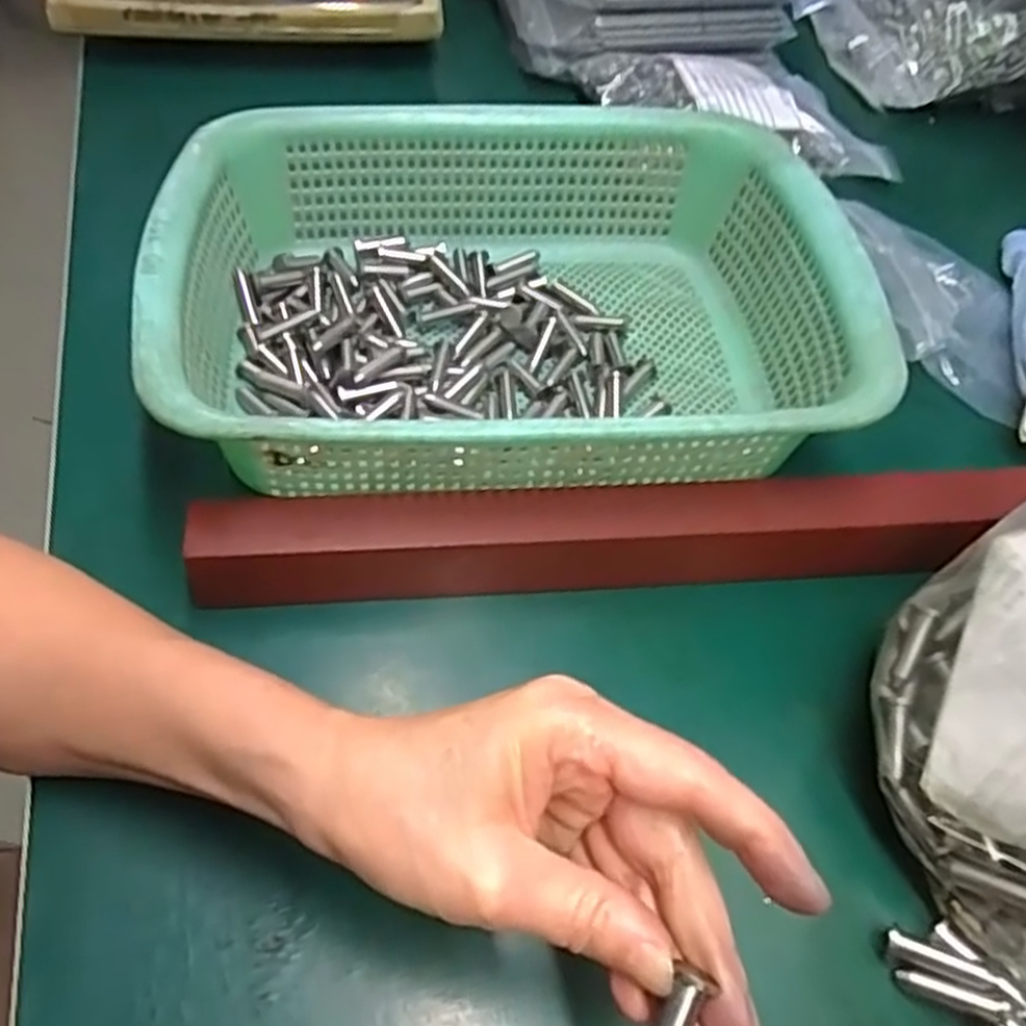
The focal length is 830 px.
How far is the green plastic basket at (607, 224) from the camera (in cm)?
38.0
